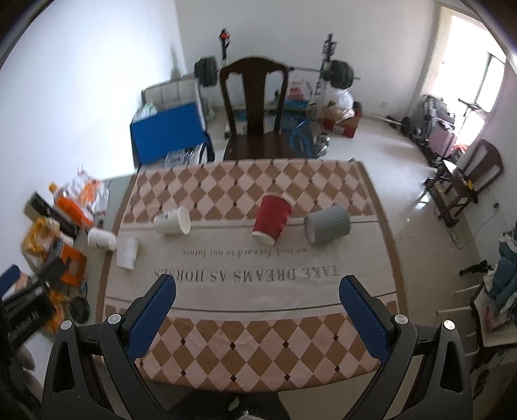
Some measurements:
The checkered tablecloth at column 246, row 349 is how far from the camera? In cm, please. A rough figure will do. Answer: 38 cm
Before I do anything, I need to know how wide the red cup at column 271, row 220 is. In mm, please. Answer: 75 mm
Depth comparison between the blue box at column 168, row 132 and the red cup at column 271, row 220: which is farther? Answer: The blue box
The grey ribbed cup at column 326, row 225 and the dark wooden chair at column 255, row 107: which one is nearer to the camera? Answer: The grey ribbed cup
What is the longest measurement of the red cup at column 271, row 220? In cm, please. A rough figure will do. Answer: 12 cm
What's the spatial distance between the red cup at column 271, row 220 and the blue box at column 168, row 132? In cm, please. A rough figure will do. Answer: 96 cm
